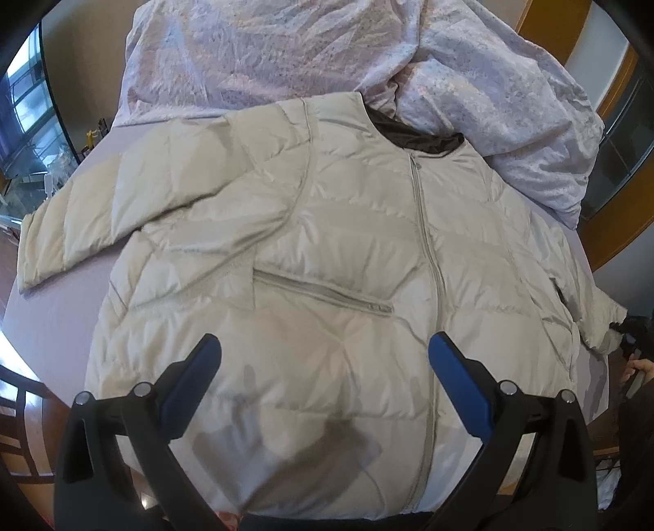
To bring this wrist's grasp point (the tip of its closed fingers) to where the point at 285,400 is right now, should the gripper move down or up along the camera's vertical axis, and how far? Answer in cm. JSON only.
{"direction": "down", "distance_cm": 5.0}

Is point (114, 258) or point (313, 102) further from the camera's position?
point (313, 102)

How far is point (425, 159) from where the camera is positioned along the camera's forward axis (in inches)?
14.13

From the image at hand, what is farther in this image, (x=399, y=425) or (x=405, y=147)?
(x=405, y=147)

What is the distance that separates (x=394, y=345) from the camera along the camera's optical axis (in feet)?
0.61

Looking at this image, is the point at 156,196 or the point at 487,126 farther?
the point at 487,126

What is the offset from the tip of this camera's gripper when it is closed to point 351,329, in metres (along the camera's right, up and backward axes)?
(0.020, -0.012, -0.057)

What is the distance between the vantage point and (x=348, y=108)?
0.33m

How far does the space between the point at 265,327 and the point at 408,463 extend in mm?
148

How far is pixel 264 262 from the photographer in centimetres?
19.1

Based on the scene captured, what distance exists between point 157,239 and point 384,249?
0.21 m

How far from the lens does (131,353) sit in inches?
5.37

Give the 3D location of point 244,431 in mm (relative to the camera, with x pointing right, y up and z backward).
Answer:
(-51, -103, -127)

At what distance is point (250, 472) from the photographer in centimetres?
11.2

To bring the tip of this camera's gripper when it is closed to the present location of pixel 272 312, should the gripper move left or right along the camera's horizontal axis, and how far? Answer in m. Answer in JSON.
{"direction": "left", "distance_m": 0.037}

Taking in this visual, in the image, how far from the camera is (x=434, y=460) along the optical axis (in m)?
0.14

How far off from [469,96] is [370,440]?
514 mm

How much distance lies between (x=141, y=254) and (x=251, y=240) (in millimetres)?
109

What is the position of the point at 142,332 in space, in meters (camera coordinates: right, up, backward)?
(-0.135, -0.049, -0.145)

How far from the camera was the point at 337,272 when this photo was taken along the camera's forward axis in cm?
20.1

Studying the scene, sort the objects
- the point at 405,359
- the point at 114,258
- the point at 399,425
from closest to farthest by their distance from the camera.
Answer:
the point at 399,425 → the point at 405,359 → the point at 114,258

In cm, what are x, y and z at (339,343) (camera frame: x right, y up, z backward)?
(1.0, -5.6, -17.8)

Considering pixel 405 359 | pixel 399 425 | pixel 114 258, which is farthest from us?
pixel 114 258

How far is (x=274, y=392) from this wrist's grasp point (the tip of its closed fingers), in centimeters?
5.7

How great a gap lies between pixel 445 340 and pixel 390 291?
0.12 meters

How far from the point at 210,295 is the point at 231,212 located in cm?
9.3

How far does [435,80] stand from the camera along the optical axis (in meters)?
0.32
